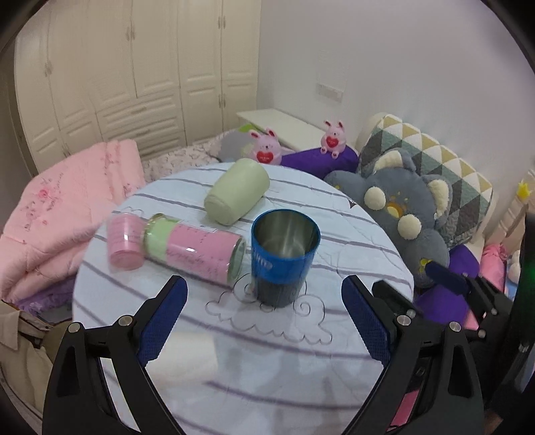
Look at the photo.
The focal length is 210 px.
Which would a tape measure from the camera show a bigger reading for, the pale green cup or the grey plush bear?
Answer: The grey plush bear
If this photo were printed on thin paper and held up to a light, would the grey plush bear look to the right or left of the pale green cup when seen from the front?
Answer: Right
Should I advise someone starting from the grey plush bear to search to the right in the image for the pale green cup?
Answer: No
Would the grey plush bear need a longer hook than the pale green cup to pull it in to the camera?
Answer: Yes
